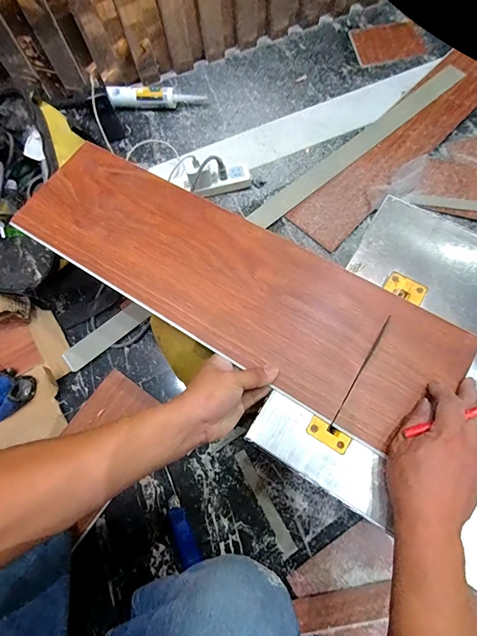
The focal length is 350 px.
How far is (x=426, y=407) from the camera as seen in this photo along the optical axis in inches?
15.48

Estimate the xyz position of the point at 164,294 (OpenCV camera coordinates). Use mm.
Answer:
(-102, -32, 484)

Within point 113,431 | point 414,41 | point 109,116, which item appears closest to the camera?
point 113,431

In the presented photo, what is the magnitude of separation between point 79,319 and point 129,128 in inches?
22.10

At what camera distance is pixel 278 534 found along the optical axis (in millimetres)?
630

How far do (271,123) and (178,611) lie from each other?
3.395 feet

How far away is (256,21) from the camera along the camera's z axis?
1.04 metres

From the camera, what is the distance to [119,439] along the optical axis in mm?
350

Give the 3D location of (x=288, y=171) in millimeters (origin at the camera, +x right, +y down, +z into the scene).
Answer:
(127, -375, 902)

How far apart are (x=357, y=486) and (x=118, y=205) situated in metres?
0.50

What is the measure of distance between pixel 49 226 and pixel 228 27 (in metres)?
0.89

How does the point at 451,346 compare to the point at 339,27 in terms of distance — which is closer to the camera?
the point at 451,346

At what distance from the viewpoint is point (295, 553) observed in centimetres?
61.7

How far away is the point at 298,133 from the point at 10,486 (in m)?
0.97

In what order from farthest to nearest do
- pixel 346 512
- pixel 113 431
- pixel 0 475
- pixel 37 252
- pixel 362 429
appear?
pixel 37 252 > pixel 346 512 > pixel 362 429 > pixel 113 431 > pixel 0 475

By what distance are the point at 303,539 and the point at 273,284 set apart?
18.45 inches

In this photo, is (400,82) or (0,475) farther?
(400,82)

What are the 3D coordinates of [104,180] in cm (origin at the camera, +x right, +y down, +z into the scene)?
(-21.5, -22.0, 56.4)

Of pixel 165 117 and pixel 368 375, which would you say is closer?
pixel 368 375

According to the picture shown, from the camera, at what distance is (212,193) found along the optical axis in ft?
2.86

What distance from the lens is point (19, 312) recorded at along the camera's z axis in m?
0.75

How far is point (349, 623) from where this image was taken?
57.1 cm

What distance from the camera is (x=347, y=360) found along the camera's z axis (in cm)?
43.2
